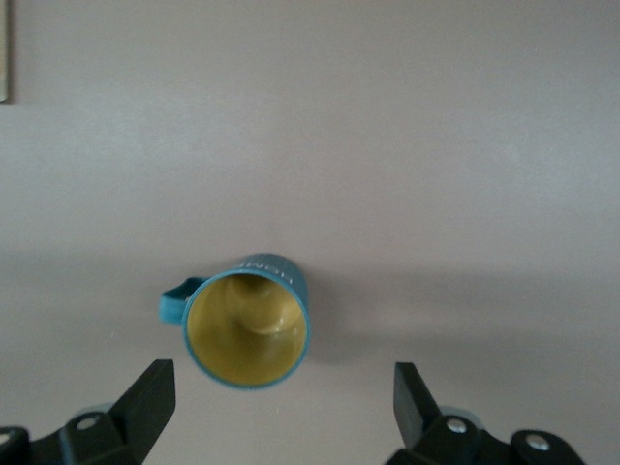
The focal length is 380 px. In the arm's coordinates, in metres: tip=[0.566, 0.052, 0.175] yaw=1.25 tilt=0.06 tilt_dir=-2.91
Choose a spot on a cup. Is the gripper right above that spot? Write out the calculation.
Cup: at (242, 317)
Spot straight below the gripper: (300, 307)
Offset right in the picture ~ -0.057 m
Offset up in the picture ~ -0.027 m
Picture right, in the arm's axes = (cos(yaw), sin(yaw)) = (cos(1.25), sin(1.25)) = (0.315, 0.949)
Picture up, in the arm's axes = (-sin(yaw), cos(yaw)) = (-0.949, 0.315)
Move = offset right * picture right + offset up * picture up = -0.057 * (0.315, 0.949) + (-0.027) * (-0.949, 0.315) = (0.008, -0.063) m
Target = tip + move = (0.566, 0.052) + (0.008, -0.063) = (0.574, -0.011) m
Length of the move = sqrt(0.008**2 + (-0.063)**2) = 0.064 m
Lined up (within 0.02 m)? 0.064 >= 0.02, so no
